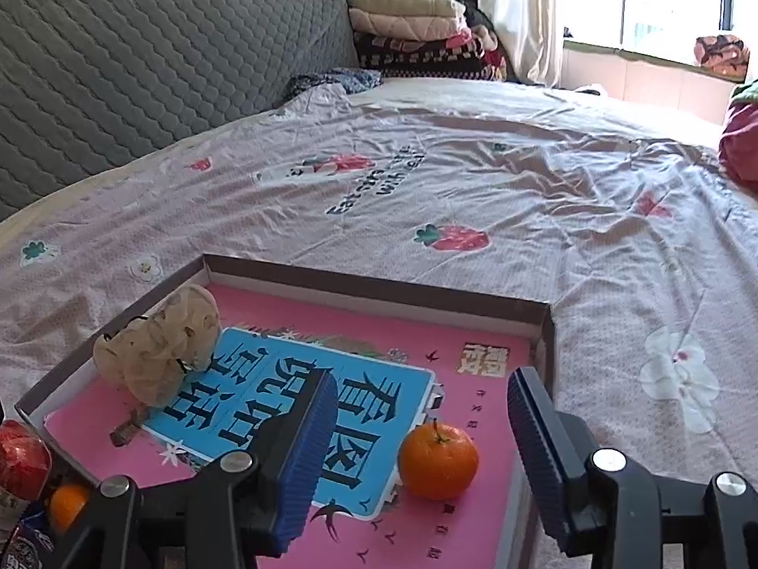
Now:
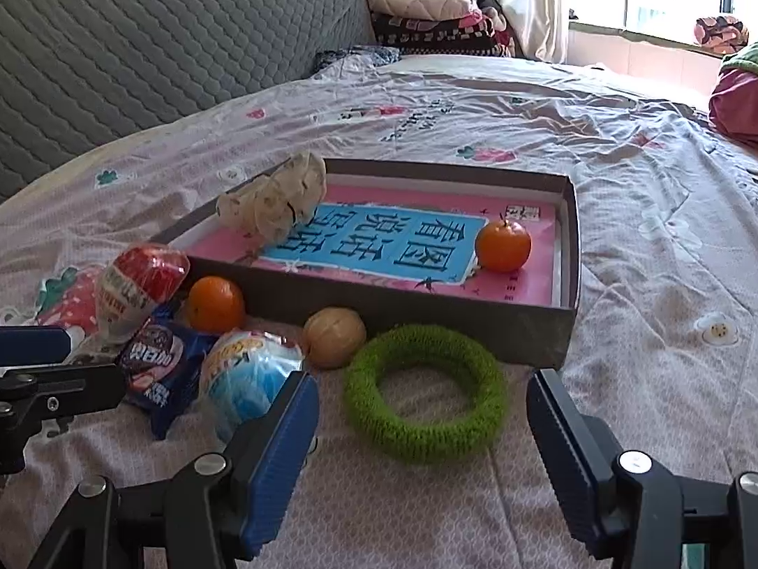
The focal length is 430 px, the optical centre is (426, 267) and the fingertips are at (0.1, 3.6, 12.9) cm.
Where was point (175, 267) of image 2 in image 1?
[37, 463]
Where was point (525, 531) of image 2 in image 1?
out of view
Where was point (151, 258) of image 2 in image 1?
[12, 449]
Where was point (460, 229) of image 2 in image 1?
[392, 396]
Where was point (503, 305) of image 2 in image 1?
out of view
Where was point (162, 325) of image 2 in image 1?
[30, 540]
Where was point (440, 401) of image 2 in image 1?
out of view
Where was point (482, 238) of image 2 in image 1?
[407, 455]
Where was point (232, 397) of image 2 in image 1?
out of view
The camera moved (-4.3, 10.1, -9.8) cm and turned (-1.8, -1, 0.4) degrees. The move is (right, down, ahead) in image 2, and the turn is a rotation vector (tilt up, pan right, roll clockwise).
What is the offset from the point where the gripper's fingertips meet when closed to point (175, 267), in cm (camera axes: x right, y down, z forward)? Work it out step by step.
Same point in image 1: (37, 463)
Lens distortion: too large to triangulate
Estimated depth ≈ 24.2 cm
Right of the camera ≈ -16.1 cm
Down from the camera ≈ 0.0 cm
From the fingertips = (right, down, depth) - fingertips = (-16.1, 0.0, 24.2) - (0.1, 3.6, 12.9) = (-16.2, -3.6, 11.3) cm
Between the fingers? no
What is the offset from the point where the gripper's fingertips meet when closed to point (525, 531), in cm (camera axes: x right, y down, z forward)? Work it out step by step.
Same point in image 1: out of view, so can't triangulate
Estimated depth ≈ 14.1 cm
Right of the camera ≈ 3.9 cm
Down from the camera ≈ 10.2 cm
From the fingertips = (right, down, depth) - fingertips = (3.9, 10.2, 14.1) - (0.1, 3.6, 12.9) = (3.8, 6.6, 1.2) cm
Between the fingers? no
